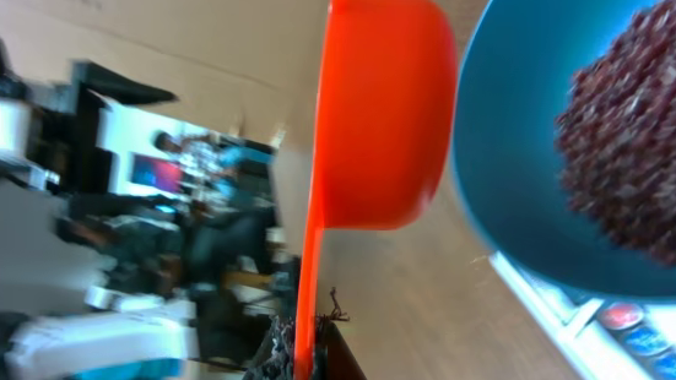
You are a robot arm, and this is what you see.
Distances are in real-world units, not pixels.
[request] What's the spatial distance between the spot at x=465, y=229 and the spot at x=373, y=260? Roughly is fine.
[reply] roughly 15 cm
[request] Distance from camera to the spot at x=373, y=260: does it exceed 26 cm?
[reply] yes
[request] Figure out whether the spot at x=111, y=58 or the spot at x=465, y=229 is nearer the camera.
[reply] The spot at x=465, y=229, by the look of it.
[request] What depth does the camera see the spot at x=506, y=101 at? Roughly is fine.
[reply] Around 22 cm.
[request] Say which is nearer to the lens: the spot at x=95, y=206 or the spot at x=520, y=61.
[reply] It looks like the spot at x=520, y=61 is nearer.
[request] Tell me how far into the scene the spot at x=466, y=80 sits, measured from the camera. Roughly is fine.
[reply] 21 cm.
